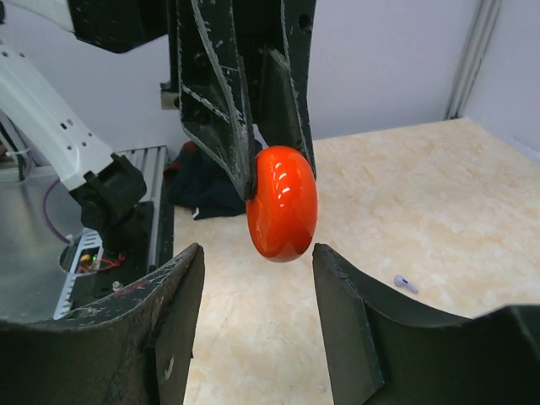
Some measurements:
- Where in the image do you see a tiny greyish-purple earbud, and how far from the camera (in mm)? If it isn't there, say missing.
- 405,284, 444 mm
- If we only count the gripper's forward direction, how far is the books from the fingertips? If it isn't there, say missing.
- missing
